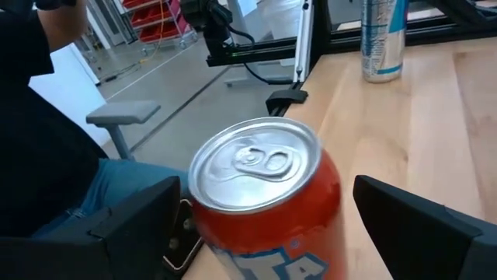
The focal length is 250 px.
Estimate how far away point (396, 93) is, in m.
0.317
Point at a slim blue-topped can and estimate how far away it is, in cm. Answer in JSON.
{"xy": [384, 22], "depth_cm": 30.1}
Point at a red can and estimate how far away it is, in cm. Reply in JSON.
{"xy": [265, 182], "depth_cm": 8.7}
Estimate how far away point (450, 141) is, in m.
0.233
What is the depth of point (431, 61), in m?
0.353
